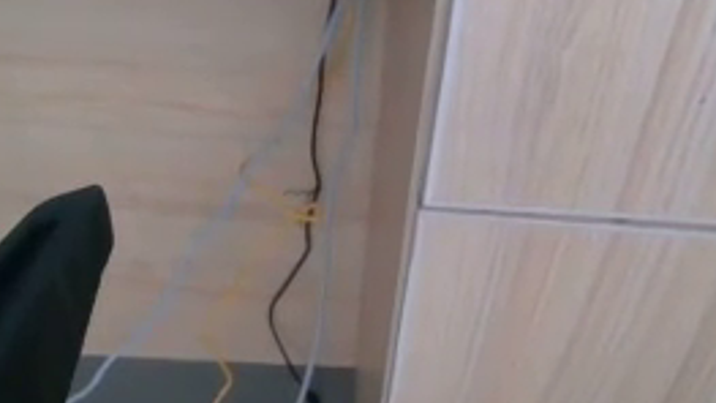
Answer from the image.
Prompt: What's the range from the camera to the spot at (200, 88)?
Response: 0.966 m

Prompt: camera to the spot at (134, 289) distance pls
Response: 1.197 m

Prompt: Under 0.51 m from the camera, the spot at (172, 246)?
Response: no

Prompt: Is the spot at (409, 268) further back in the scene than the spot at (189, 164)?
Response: no

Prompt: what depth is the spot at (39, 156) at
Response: 1.048 m

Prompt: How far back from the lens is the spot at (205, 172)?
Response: 1.048 m

